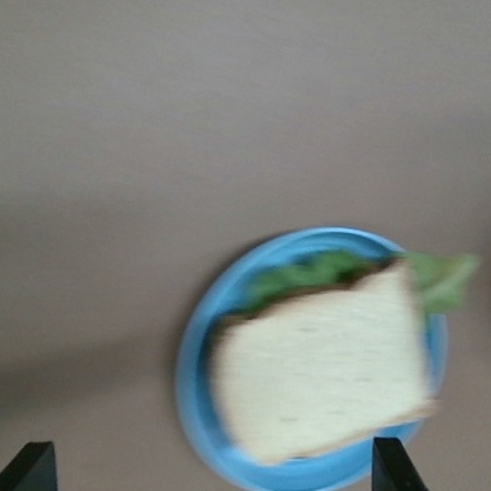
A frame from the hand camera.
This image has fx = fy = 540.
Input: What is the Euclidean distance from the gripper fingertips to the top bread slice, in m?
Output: around 0.200 m
